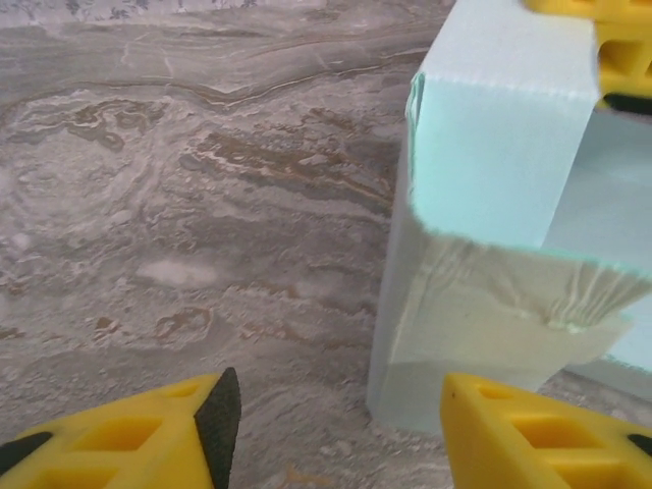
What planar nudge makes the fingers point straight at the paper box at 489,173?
Right 1.4 inches; up 1.8 inches.

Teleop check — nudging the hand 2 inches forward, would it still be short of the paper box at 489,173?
No.

